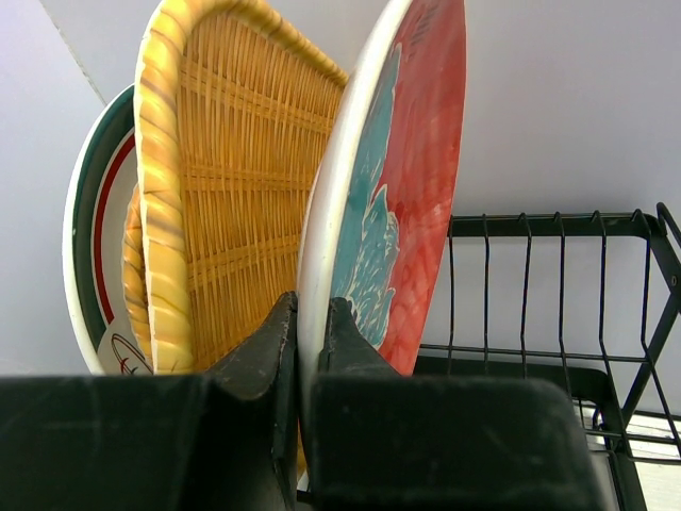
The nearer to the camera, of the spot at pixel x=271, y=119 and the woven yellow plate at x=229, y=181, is the woven yellow plate at x=229, y=181.
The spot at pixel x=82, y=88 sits 29.1 cm from the camera.
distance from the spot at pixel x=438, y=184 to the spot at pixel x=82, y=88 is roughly 25.5 cm
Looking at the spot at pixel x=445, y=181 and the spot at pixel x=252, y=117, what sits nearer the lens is the spot at pixel x=252, y=117.
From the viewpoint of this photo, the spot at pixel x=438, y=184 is 23.1 cm away.
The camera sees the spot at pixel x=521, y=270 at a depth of 31.8 cm.
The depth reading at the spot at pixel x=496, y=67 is 22.9 cm.
